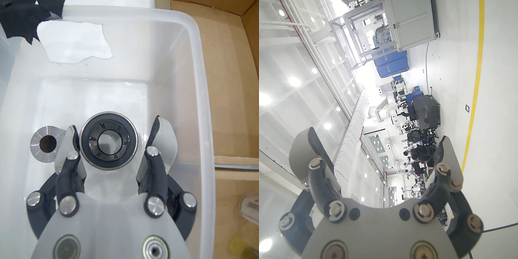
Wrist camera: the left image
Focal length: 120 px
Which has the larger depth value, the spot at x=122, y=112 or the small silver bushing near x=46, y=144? the spot at x=122, y=112
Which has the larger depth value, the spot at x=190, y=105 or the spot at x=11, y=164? the spot at x=11, y=164
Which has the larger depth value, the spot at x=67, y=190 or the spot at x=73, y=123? the spot at x=73, y=123
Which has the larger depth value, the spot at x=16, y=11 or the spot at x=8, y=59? the spot at x=8, y=59
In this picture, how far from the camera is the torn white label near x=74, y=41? About 11.2 centimeters from the camera.
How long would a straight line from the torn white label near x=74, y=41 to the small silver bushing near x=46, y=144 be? About 11.3 centimeters.
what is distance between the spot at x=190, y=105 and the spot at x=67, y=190 Roughly 10.4 centimeters.
